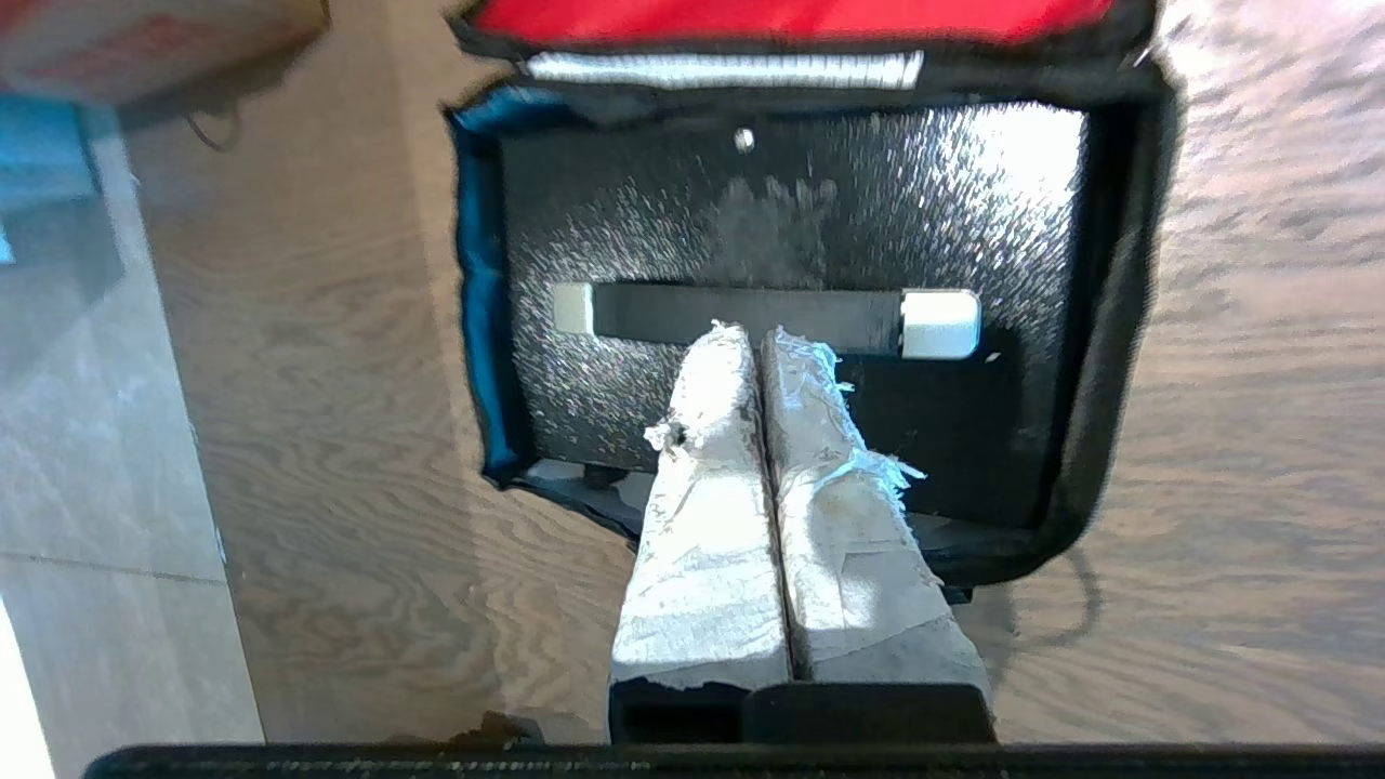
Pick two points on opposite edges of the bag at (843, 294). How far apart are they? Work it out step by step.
Real size ≈ 29.9 cm
Opposite edges: (461, 294), (1149, 294)
Size in the image = 1149 - 461 = 688 px
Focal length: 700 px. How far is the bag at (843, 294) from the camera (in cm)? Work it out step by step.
Depth = focal length * real size / size in the image = 700 * 29.9 / 688 = 30.4 cm
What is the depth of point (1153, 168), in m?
0.237
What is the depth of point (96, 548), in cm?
84.4
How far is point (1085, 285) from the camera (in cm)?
26.1
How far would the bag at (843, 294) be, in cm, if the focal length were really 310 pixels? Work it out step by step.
Depth = focal length * real size / size in the image = 310 * 29.9 / 688 = 13.5 cm
